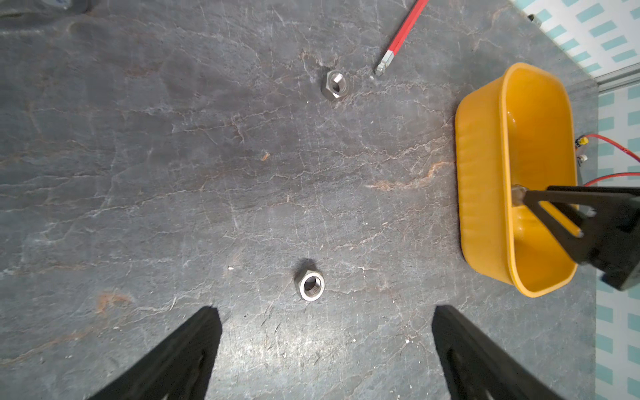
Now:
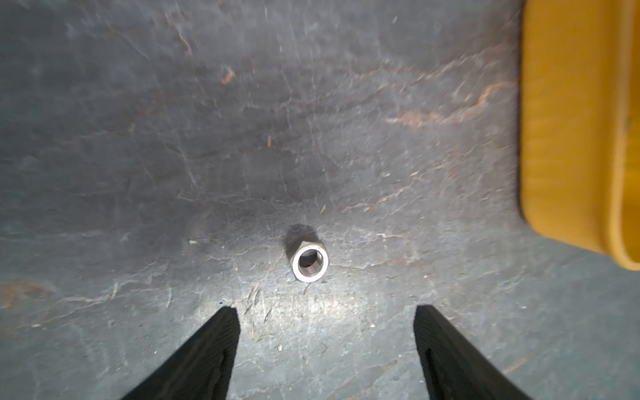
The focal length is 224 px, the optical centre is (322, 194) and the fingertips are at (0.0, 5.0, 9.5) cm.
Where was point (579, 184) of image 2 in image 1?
[492, 235]
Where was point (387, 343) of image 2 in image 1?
[365, 356]
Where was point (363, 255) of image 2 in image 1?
[348, 283]
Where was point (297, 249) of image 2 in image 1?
[304, 275]
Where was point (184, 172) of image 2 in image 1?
[231, 218]
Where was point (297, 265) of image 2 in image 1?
[303, 288]
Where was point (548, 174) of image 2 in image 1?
[475, 227]
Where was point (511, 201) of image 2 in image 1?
[455, 245]
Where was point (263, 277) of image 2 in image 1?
[277, 297]
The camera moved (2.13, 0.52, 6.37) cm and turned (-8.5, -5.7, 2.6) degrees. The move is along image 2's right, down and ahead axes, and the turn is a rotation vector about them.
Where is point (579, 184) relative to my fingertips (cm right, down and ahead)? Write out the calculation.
Match in image 1: (492, 235)
Lens distortion: small
With the camera's turn undone = (492, 235) rotated by (8.5, 5.7, -2.6) degrees = (528, 195)
Shift in x = 528 - 579 = -51 px
Pixels from centre = 528 - 322 = 206 px
Depth = (focal length * move right - pixels from centre * move ahead) / shift = (224 * 2.13 - 206 * 6.37) / (-51) = (477.12 - 1312.22) / (-51) = -835.1 / (-51) = 16.4 cm
Right of the camera = (x - centre x) * depth / focal length = (579 - 322) * 16.4 / 224 = 18.8 cm
Down from the camera = (y - centre y) * depth / focal length = (184 - 194) * 16.4 / 224 = -0.7 cm
Offset = (right, down, depth) - fingertips = (18.8, -0.7, 16.4) - (0.0, 5.0, 9.5) = (18.8, -5.7, 6.9) cm
Between the fingers? no
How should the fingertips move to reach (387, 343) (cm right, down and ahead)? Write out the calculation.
Match in image 1: (365, 356)
Lens distortion: small, but non-square pixels can throw off triangulation
Depth by eye ≈ 17.8 cm
Right of the camera ≈ 5.2 cm
Down from the camera ≈ 11.1 cm
Offset = (right, down, depth) - fingertips = (5.2, 11.1, 17.8) - (0.0, 5.0, 9.5) = (5.2, 6.1, 8.3) cm
Between the fingers? no
